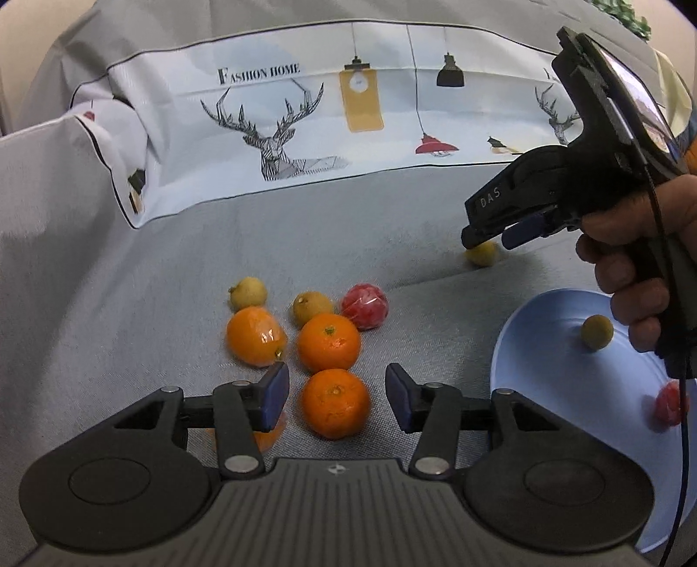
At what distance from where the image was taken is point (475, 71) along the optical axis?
17.69 inches

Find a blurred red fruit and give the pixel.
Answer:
(671, 405)

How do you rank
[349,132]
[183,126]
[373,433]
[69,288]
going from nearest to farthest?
[373,433] < [69,288] < [183,126] < [349,132]

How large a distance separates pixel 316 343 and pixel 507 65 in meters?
0.62

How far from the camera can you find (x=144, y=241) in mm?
315

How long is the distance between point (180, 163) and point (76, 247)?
24.8 centimetres

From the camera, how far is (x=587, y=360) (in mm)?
182

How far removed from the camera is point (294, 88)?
0.43 metres

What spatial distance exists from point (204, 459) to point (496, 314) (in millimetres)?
223

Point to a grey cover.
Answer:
[130,305]

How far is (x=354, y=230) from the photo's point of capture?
31.4cm

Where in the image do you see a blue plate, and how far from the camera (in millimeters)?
(544, 348), 193 millimeters

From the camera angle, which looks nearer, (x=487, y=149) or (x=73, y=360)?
(x=73, y=360)

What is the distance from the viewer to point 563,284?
249mm

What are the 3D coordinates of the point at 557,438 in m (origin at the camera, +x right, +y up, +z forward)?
(0.053, -0.036, 0.060)

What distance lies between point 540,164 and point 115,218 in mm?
409

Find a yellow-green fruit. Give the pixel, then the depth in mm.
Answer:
(597, 332), 179 mm

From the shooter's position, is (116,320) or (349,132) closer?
(116,320)

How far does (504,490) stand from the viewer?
0.158 feet

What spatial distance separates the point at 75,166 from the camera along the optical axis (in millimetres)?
222

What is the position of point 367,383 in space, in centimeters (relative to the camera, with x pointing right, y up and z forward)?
(1.6, -5.6, 19.3)
